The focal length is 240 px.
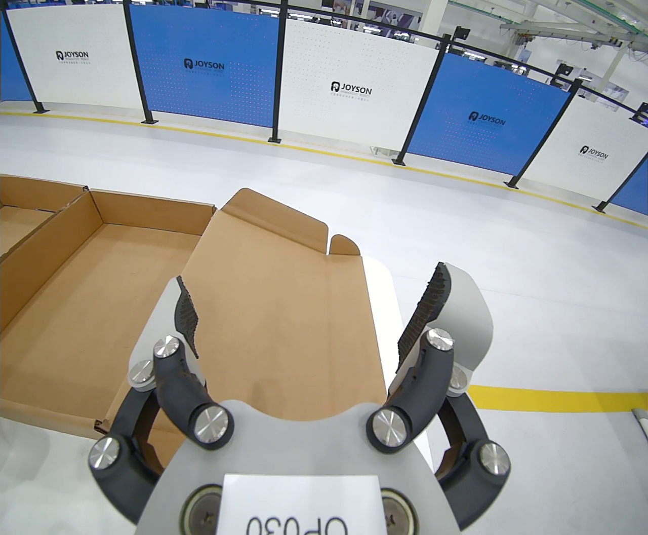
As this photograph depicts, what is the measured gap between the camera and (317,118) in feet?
7.16

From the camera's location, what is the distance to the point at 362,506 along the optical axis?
4.7 cm

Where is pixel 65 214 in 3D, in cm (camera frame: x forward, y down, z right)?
(36.1, -7.3, -35.1)

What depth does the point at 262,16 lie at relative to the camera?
170.2 centimetres

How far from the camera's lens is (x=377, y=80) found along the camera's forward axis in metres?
1.96

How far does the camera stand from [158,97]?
215.0cm

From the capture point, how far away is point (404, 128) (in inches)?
87.61

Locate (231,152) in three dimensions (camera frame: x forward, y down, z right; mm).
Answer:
(2071, -931, -607)

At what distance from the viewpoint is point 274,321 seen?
11.95 inches

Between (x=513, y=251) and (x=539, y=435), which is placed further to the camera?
(x=513, y=251)

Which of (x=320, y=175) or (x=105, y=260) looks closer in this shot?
(x=105, y=260)

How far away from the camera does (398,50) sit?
5.919ft

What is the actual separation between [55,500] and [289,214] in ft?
1.32

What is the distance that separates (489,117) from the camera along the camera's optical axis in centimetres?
218.2

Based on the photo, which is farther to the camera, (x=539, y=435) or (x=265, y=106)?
(x=265, y=106)

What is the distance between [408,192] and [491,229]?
73.4 cm

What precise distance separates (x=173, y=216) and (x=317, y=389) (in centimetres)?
35.2

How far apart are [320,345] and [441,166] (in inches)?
119.89

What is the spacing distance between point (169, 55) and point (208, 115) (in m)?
0.51

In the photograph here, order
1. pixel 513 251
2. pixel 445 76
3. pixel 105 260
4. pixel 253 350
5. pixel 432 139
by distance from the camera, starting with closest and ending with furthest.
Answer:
pixel 253 350, pixel 105 260, pixel 513 251, pixel 445 76, pixel 432 139

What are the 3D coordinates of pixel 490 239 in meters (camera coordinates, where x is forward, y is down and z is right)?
(1.760, -0.174, 1.443)

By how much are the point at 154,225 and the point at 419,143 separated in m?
2.72

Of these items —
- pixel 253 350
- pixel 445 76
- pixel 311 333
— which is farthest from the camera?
pixel 445 76
